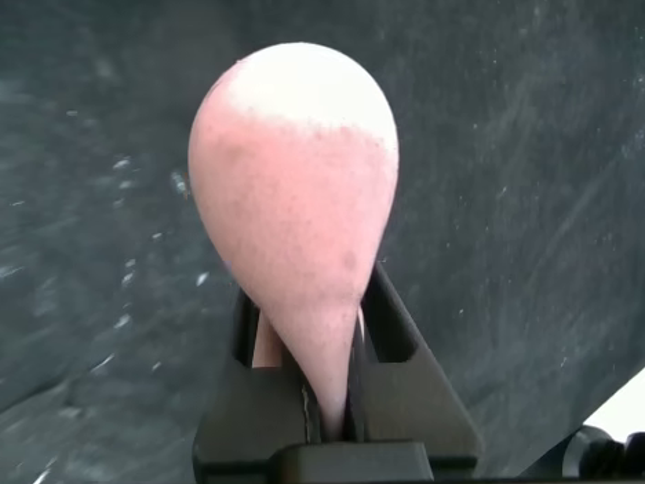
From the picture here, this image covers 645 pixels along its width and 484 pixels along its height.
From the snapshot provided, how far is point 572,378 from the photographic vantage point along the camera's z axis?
0.424 meters

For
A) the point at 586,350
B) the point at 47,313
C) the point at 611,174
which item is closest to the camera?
the point at 47,313

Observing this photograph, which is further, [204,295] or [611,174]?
[611,174]

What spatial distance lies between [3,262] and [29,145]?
0.131 feet

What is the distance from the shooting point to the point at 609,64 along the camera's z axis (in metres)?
0.315

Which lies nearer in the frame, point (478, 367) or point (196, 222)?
point (196, 222)

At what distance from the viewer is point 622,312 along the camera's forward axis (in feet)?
1.455

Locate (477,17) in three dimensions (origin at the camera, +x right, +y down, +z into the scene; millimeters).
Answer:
(77, -113, 233)

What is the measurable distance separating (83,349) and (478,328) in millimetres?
249

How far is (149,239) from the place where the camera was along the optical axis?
16.3 cm

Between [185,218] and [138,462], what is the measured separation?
4.32 inches

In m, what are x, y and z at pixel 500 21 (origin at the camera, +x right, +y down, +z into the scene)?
(0.092, -0.115, 0.243)

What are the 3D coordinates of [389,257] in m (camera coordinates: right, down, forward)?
(0.035, 0.008, 0.244)

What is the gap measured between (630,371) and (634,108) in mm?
289

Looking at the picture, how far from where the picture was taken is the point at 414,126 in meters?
0.228

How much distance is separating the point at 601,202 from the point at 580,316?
0.099 m

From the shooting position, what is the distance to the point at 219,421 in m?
0.070

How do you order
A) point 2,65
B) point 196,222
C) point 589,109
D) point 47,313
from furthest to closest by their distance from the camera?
point 589,109, point 196,222, point 47,313, point 2,65

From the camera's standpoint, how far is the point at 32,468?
157 millimetres

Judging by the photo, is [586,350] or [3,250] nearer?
[3,250]

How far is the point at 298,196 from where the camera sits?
0.253 ft

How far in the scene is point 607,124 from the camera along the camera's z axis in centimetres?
33.6

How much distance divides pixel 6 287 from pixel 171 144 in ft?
0.247
